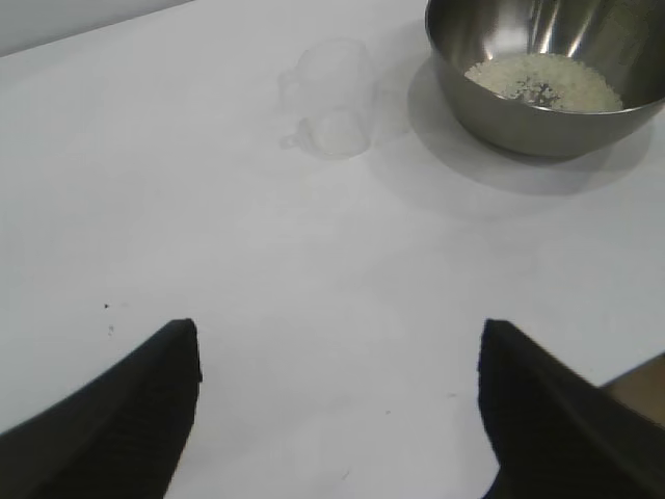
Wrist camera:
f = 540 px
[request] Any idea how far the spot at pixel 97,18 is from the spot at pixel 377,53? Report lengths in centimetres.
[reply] The distance is about 31.2 cm.
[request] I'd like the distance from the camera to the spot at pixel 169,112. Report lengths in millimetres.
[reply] The depth is 503 mm.
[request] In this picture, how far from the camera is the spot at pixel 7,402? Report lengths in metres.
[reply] Depth: 0.354 m.
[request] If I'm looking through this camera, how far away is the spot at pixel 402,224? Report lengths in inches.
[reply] It's 16.7 in away.
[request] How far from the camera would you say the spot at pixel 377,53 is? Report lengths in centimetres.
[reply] Depth: 54.3 cm.
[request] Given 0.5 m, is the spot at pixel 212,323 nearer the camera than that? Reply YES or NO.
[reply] YES
